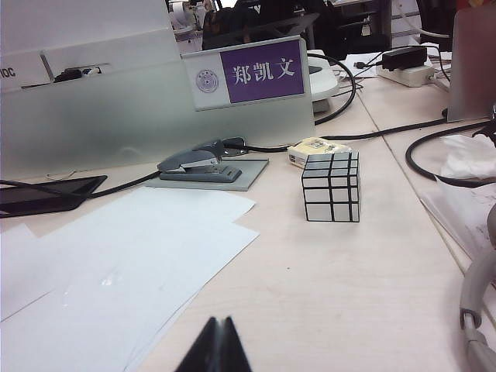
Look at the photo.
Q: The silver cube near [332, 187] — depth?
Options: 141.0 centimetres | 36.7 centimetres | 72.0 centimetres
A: 36.7 centimetres
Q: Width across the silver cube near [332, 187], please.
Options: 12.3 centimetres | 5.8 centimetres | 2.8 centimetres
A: 5.8 centimetres
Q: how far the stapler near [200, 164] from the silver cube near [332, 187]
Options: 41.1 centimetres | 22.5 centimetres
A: 22.5 centimetres
